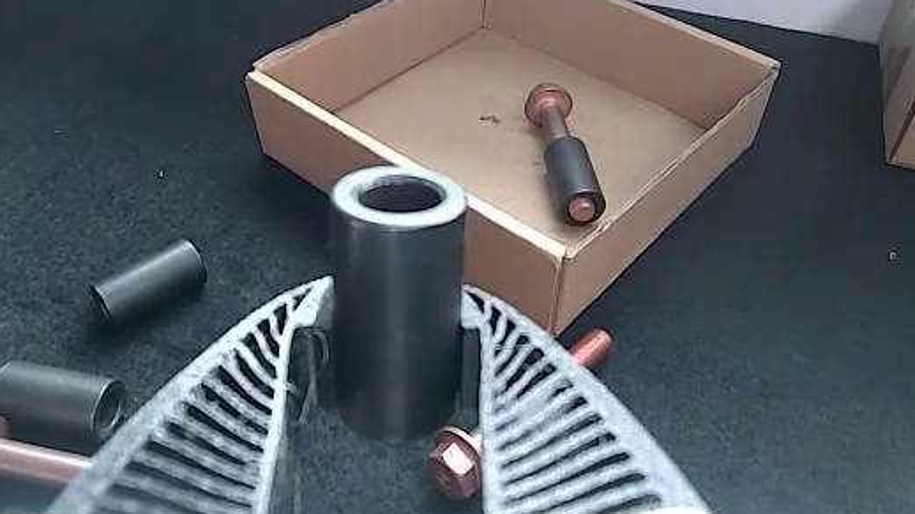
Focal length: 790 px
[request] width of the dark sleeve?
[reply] 0.019 meters
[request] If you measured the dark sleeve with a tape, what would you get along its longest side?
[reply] 0.042 meters
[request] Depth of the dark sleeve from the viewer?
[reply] 0.111 meters
